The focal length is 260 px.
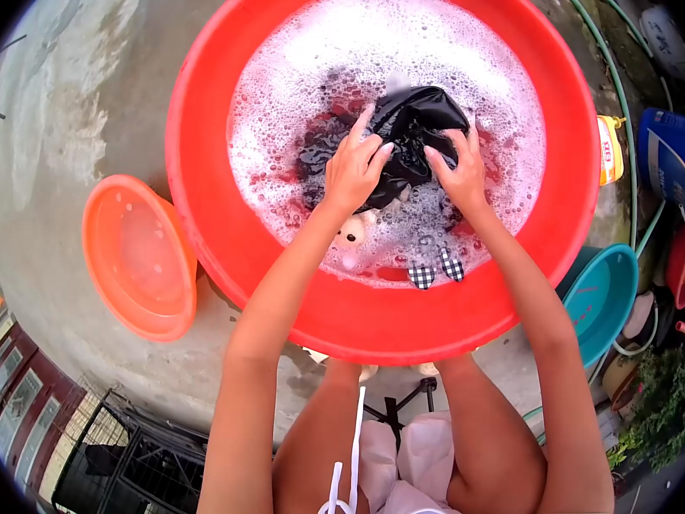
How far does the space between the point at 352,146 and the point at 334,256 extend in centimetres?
19.0

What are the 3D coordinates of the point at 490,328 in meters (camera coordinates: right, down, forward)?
(0.212, 0.104, 0.326)

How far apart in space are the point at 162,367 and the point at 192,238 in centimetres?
73.3

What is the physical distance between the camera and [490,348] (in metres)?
0.571

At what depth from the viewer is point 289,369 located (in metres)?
0.622

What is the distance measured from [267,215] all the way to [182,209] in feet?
0.494

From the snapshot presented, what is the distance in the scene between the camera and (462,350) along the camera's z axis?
33.3cm

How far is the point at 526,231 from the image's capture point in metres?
0.344

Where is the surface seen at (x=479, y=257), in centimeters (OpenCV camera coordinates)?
(23.1, 0.2, 40.3)

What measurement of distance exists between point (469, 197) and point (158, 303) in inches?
25.41

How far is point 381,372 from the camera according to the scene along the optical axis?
58.5cm

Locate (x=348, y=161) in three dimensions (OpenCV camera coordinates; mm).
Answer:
(8, -123, 323)

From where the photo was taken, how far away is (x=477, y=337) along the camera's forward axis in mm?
327

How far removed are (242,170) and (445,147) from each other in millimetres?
288

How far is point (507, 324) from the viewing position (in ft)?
1.057

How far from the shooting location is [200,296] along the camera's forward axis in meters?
0.581

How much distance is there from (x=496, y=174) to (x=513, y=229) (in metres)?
0.098

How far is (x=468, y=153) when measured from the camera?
11.95 inches
